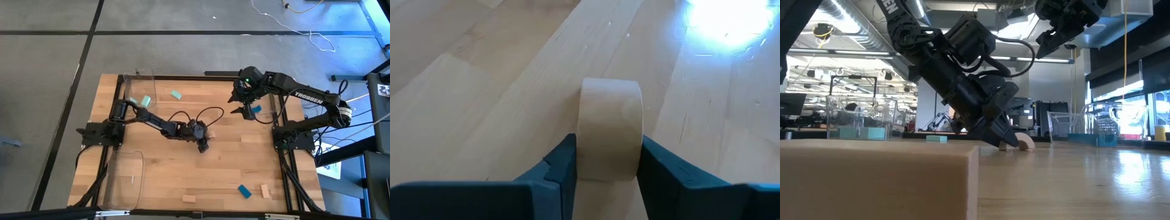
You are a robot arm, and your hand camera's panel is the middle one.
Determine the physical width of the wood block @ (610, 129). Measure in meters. roughly 0.030 meters
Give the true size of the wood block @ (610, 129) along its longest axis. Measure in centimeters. roughly 5.2 centimeters
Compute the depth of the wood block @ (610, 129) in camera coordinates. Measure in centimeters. roughly 9.0 centimeters
